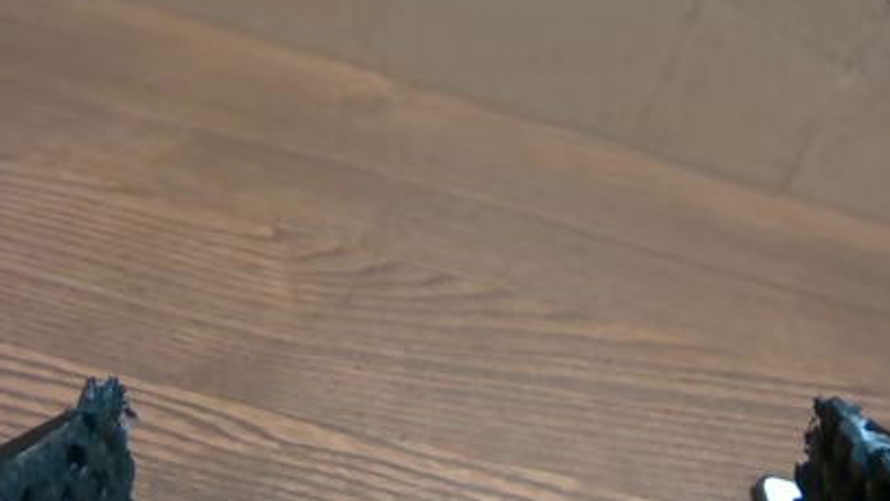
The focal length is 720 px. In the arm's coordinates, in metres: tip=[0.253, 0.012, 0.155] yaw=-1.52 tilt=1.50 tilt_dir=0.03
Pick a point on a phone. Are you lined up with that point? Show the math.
Phone: at (774, 493)
Where the gripper would land if lowered straight down: below the image
Gap right in the image ≈ 0.192 m
Gap up in the image ≈ 0.147 m
Image right, in the arm's axes = (cos(yaw), sin(yaw)) = (cos(-1.52), sin(-1.52)) = (0.051, -0.999)
Image up, in the arm's axes = (-sin(yaw), cos(yaw)) = (0.999, 0.051)
Move = gap right · image right + gap up · image up = 0.192 · (0.051, -0.999) + 0.147 · (0.999, 0.051) = (0.157, -0.184) m
Goal = tip + move = (0.253, 0.012) + (0.157, -0.184) = (0.410, -0.172) m
Distance to move = √(0.157² + (-0.184)²) = 0.242 m
Lined up (within 0.02 m)? 0.242 ≥ 0.02, so no
